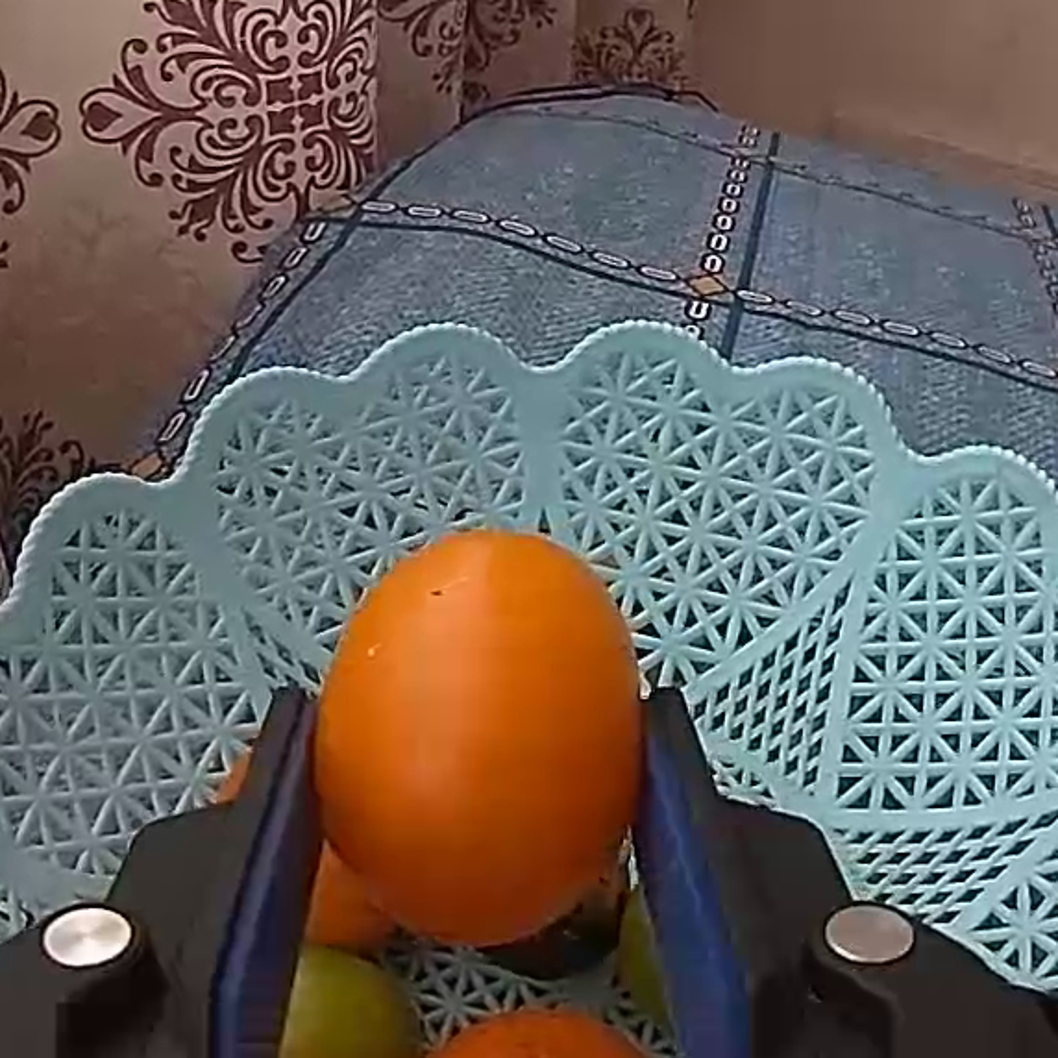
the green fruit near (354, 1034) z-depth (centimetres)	14.5
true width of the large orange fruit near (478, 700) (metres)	0.032
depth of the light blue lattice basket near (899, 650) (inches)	8.5
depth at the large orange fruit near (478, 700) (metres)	0.105
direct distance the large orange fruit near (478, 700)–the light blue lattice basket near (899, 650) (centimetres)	14.1
